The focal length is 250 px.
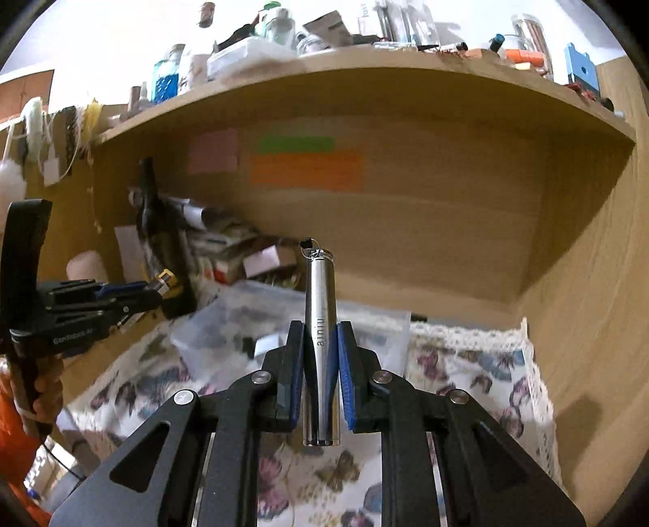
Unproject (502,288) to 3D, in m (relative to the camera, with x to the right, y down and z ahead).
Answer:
(0.325, 0.034, 0.355)

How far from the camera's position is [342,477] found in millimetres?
178

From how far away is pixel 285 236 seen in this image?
469mm

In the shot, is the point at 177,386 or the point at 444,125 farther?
the point at 444,125

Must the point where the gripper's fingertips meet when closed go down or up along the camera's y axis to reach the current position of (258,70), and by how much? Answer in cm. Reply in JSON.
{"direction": "up", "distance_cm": 20.2}

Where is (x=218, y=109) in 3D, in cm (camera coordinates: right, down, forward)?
(-12.7, -20.3, 25.4)

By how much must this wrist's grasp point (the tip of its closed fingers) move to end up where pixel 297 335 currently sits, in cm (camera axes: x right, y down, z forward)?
(-1.0, -0.9, -2.7)

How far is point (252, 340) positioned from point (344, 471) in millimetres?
229

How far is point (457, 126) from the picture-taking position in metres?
0.286

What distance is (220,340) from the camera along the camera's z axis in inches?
13.87

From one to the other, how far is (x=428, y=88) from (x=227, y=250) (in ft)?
1.193

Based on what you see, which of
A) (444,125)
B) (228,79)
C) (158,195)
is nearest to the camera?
(228,79)

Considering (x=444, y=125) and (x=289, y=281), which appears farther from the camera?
(x=289, y=281)

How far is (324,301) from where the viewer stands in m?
0.121

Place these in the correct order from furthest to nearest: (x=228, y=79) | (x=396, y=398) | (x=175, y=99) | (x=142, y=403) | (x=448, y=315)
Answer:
(x=448, y=315), (x=142, y=403), (x=175, y=99), (x=228, y=79), (x=396, y=398)

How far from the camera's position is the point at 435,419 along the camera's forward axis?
6.1 cm

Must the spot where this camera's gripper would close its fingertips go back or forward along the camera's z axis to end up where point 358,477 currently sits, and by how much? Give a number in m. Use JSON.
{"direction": "forward", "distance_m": 0.047}

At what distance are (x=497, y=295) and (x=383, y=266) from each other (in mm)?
223

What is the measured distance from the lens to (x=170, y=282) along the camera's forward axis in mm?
204

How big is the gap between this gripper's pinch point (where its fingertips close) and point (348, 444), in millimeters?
169

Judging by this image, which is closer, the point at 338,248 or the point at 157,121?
the point at 157,121

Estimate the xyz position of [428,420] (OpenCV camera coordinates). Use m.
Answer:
(0.034, 0.047, 0.062)

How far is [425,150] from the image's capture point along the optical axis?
32.2cm

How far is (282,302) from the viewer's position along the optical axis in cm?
39.4

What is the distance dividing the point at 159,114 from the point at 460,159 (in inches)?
16.17

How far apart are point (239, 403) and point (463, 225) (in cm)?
39.4

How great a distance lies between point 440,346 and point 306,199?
0.327 m
